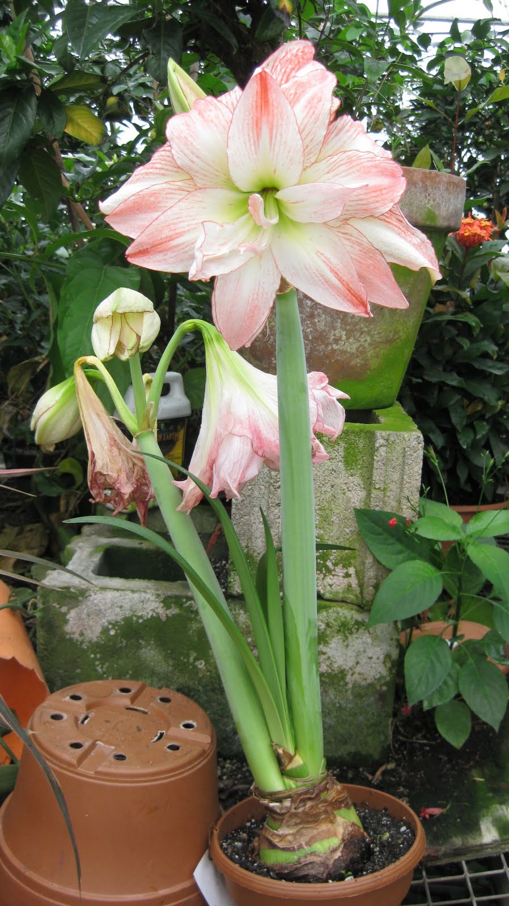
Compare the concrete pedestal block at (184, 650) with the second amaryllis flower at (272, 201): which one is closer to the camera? The second amaryllis flower.
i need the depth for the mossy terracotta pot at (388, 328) 114.4cm.
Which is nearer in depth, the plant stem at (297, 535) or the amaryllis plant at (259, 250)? The amaryllis plant.
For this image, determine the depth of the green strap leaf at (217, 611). 83.2cm.
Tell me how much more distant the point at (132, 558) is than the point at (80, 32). 21.5cm.
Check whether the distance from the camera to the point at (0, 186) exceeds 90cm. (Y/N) Y.
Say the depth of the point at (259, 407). 80.0cm.
